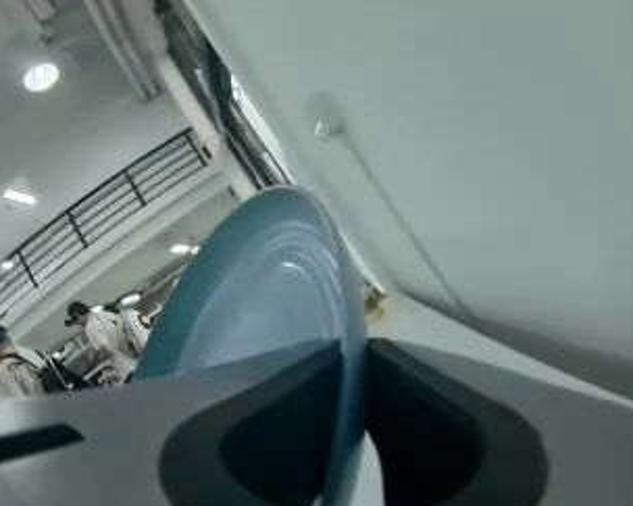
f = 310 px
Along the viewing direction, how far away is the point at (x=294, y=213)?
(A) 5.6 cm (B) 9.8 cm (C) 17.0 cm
(C)
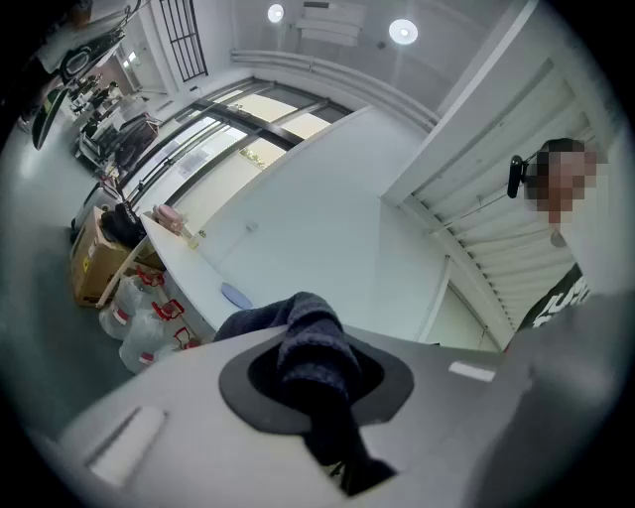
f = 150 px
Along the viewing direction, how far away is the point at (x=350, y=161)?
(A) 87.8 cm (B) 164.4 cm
(B)
